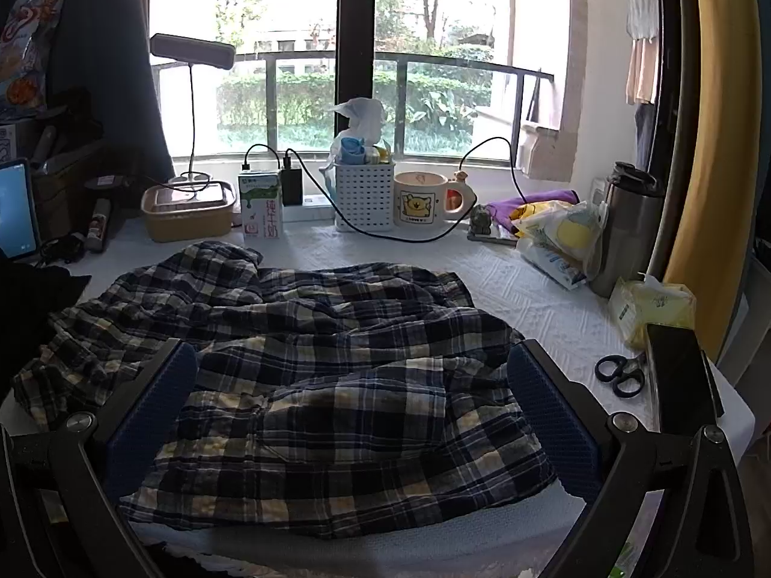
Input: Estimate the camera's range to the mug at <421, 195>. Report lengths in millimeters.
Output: The distance between the lens and the mug at <421, 195> is 593 millimeters.
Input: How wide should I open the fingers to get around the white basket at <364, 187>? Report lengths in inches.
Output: The real-world width of the white basket at <364, 187> is close to 3.6 inches.
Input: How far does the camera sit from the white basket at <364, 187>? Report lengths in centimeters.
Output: The white basket at <364, 187> appears at a camera distance of 58.3 centimeters.
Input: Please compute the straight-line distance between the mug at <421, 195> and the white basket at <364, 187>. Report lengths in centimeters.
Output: The straight-line distance between the mug at <421, 195> and the white basket at <364, 187> is 9.5 centimeters.
